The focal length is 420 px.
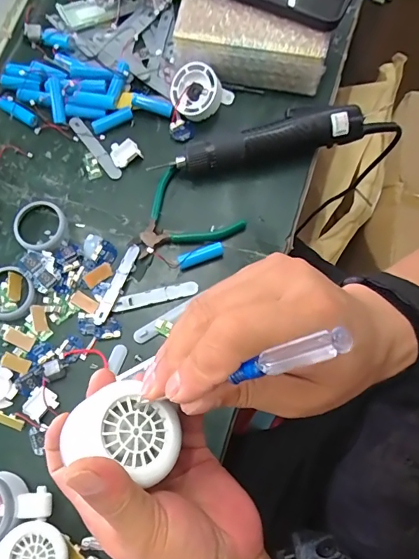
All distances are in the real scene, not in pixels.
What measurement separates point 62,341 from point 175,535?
0.921ft

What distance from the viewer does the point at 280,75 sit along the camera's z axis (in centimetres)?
52.1

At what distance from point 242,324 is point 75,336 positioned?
302mm

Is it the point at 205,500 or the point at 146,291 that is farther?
the point at 146,291

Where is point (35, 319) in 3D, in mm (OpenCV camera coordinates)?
(-186, 43, 435)

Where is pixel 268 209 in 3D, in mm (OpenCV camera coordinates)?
(63, -75, 495)

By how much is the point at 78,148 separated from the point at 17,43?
0.164 meters

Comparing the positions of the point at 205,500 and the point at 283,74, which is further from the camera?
the point at 283,74

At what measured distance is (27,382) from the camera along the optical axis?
1.344 ft

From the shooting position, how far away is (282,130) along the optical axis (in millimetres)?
480

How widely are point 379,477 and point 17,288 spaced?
39.7cm

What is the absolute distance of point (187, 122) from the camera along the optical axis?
0.518 metres

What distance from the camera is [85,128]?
1.682 ft

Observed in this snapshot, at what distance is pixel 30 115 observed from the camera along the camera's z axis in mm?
513

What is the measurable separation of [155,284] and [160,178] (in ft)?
0.406

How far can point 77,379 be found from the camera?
0.418m

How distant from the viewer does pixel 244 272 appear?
0.754 feet

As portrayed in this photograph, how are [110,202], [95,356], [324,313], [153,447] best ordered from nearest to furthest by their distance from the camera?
1. [324,313]
2. [153,447]
3. [95,356]
4. [110,202]

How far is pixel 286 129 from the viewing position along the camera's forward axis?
0.479 metres

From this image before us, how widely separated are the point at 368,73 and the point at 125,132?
106.9cm

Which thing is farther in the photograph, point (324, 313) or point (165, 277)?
point (165, 277)

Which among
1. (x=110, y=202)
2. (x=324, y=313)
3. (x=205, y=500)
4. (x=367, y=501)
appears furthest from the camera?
(x=110, y=202)

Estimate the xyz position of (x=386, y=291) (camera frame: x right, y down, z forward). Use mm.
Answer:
(107, 9, 272)
